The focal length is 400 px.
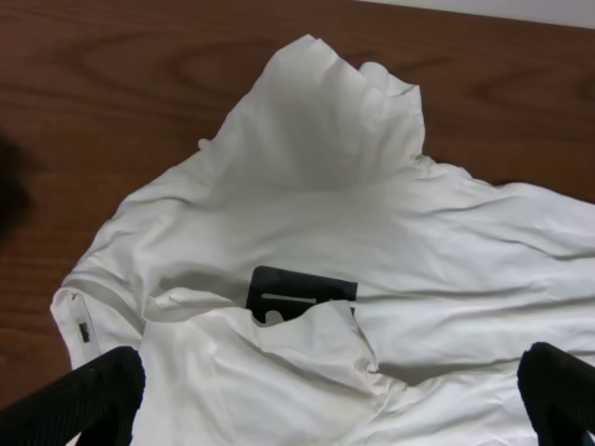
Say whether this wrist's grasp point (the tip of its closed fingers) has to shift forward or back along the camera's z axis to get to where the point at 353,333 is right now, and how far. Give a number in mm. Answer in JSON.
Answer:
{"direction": "forward", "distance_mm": 209}

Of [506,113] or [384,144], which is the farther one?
[506,113]

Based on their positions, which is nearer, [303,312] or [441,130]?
[303,312]

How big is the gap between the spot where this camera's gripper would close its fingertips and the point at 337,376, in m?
0.225

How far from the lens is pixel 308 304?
0.316 meters

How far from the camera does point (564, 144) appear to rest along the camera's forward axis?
1.321 ft

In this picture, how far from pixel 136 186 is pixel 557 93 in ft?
1.453

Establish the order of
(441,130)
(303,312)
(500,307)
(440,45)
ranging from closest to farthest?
1. (303,312)
2. (500,307)
3. (441,130)
4. (440,45)

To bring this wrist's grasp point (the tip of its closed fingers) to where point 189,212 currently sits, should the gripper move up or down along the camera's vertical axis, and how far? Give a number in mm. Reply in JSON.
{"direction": "up", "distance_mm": 42}

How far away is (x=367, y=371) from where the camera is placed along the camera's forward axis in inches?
11.87

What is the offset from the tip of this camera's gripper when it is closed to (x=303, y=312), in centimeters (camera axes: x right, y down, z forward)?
(-0.3, 3.6, 21.8)

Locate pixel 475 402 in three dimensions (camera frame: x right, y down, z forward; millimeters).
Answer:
(143, 145, 311)

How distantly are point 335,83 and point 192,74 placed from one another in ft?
0.427

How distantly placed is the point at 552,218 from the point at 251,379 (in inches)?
12.21

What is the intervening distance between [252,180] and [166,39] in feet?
0.541

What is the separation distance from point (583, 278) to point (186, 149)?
37.8cm

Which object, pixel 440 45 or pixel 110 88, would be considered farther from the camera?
pixel 440 45

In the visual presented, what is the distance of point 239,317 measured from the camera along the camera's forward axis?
0.294m

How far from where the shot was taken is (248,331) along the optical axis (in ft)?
0.965

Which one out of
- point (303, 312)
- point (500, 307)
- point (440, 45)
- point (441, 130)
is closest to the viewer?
point (303, 312)

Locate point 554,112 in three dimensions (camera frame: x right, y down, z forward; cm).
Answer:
(28.1, -12.1, 41.5)

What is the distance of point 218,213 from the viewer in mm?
327

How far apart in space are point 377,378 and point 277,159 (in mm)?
196

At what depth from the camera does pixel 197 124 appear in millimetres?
360

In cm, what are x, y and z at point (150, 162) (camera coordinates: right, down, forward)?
(-12.1, -5.0, 34.5)

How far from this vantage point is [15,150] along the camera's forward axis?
1.101ft

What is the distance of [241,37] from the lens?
15.55 inches
